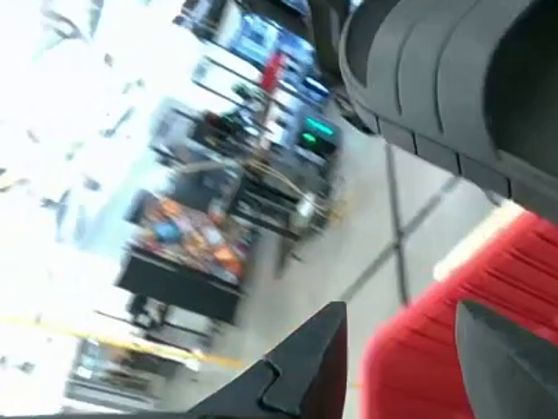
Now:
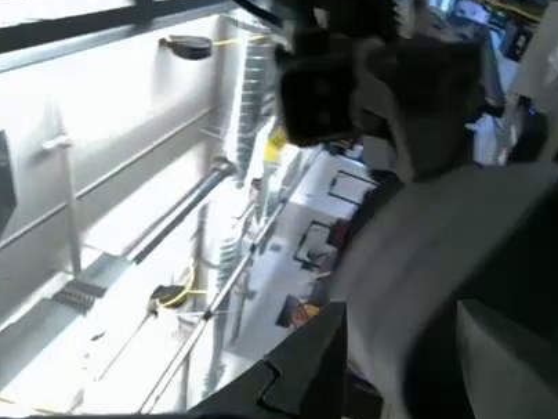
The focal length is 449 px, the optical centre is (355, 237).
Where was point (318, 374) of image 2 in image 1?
on the gripper
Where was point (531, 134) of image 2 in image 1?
hidden
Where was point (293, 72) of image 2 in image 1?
moved
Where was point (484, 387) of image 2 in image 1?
on the gripper
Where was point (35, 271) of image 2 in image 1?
out of view
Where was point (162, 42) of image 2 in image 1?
out of view
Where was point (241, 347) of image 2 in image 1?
[89, 242]
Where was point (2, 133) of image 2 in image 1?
out of view
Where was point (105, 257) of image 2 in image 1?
out of view
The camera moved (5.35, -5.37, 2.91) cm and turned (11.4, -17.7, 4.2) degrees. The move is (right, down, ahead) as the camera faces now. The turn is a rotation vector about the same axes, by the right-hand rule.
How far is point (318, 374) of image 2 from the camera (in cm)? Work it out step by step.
Same point in image 1: it moves with the camera, so can't triangulate
Estimated depth ≈ 7.2 cm
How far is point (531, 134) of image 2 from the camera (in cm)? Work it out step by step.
Same point in image 1: hidden, so can't triangulate
Estimated depth ≈ 90.4 cm
